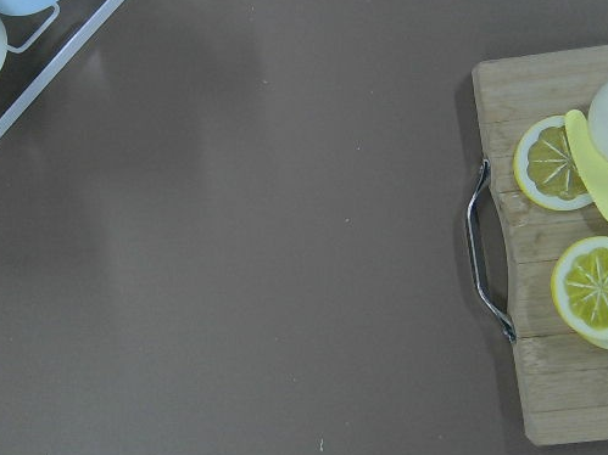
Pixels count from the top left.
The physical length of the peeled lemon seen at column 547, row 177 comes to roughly 0.053 m.
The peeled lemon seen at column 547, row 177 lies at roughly 0.344 m from the camera.
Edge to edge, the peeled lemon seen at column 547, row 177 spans 0.035 m.
